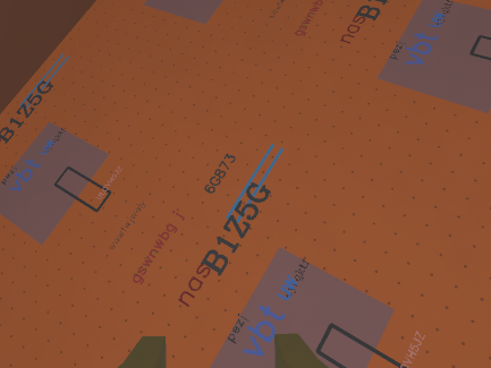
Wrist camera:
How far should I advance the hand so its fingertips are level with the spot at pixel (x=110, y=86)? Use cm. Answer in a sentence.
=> The remaining forward travel before the fingers are even with the spot at pixel (x=110, y=86) is 25.1 cm.
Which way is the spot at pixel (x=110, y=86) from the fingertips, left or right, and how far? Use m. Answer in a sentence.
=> The side-to-side move that centers the gripper on the spot at pixel (x=110, y=86) is 0.104 m left.
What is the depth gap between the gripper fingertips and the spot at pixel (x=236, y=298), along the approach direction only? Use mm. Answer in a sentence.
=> The remaining forward travel before the fingers are even with the spot at pixel (x=236, y=298) is 141 mm.
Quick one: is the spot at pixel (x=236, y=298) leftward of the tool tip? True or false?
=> False
